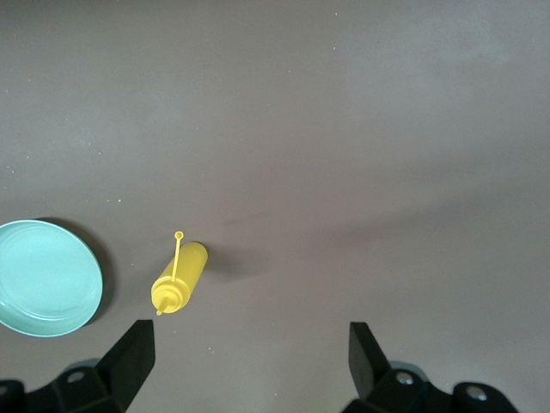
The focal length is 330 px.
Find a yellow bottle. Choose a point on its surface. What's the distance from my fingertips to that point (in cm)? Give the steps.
Where the fingertips would meet: at (255, 329), depth ≈ 16.4 cm
Yellow bottle: at (179, 279), depth ≈ 40.6 cm
Ahead = object depth − fingertip depth = 40.6 − 16.4 = 24.2 cm
Right of the fingertips ≈ -10.9 cm
Down from the fingertips ≈ 2.7 cm
Straight-line distance = √(ahead² + right² + down²) = √(24.2² + (-10.9)² + 2.7²) = 26.7 cm
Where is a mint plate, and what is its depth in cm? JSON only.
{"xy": [43, 275], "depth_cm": 53.9}
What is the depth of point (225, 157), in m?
0.508
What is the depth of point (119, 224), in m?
0.529
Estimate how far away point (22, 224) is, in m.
0.507
